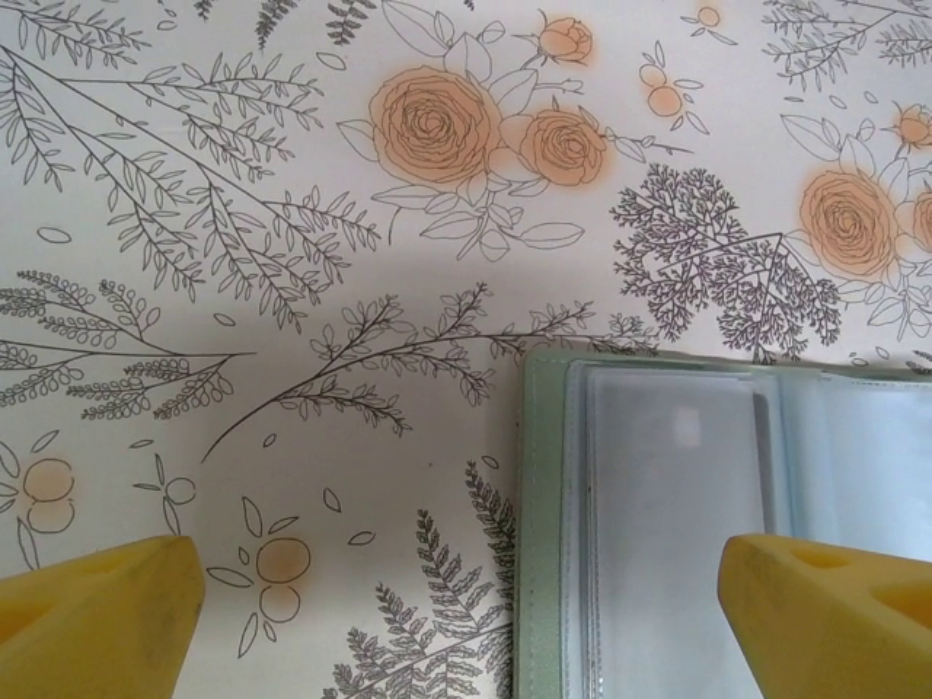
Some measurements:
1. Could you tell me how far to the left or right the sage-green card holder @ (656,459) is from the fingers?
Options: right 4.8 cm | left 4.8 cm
right 4.8 cm
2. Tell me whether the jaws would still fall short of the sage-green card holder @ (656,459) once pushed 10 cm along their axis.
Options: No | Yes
No
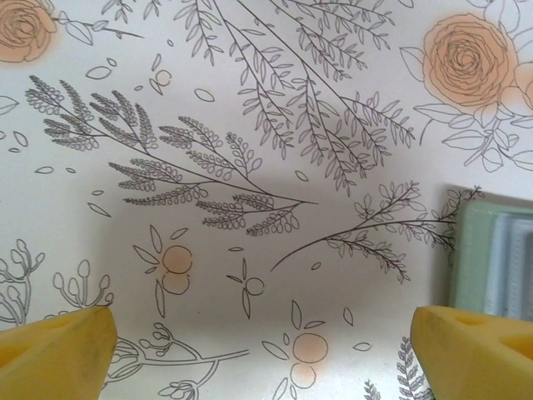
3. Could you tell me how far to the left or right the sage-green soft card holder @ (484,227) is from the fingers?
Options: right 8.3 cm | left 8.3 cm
right 8.3 cm
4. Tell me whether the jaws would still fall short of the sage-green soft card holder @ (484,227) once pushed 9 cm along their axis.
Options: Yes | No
No
